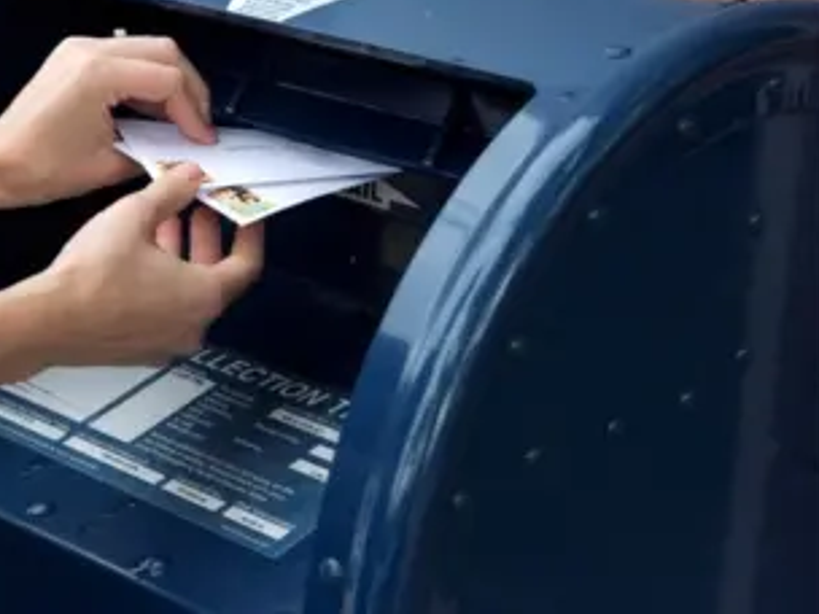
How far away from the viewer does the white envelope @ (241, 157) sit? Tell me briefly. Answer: Maybe 1.85 m.
